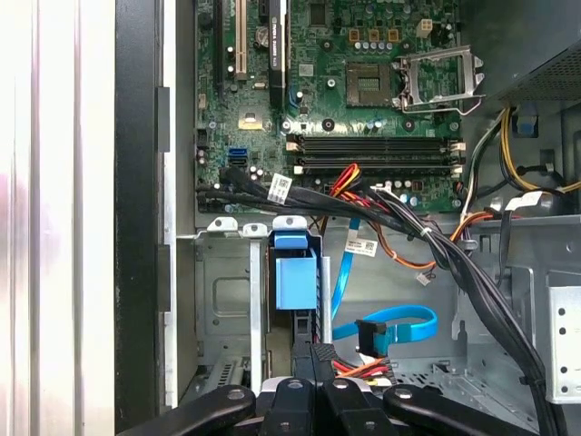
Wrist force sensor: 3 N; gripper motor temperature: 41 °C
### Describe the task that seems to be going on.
The gripper seems to be working inside an open desktop computer case, perhaps to assemble or take apart its components.

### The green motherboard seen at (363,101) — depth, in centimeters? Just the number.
33.5

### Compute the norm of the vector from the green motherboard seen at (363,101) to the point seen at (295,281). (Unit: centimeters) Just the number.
21.7

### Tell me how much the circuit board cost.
Can't tell from the photo.

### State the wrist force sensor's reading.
The wrist force sensor reads 3 N.

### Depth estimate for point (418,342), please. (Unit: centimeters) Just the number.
34.7

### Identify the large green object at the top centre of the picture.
It is a computer motherboard.

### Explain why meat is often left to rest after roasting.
Resting lets the juices settle back through the meat, so less runs out when it is carved.

